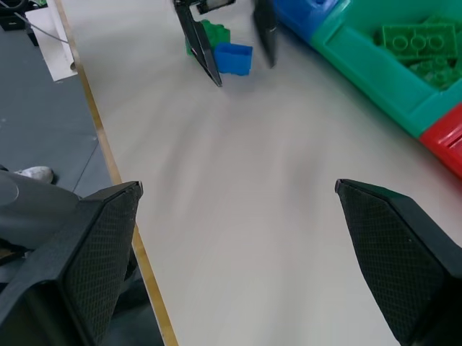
Which side of the image should the small green plastic brick near (424, 41) move toward to become horizontally centred? -> left
what move in the camera's directions, left/right, up/down and forward/back, gets the small green plastic brick near (424, 41) to where the blue block near (233, 58) is? Use inches. Use signs: + is right and up and forward. -> [-6.6, -0.6, -0.1]
Is the width of the blue block near (233, 58) too great for fingers that open to 3 inches? (Y/N) -> N
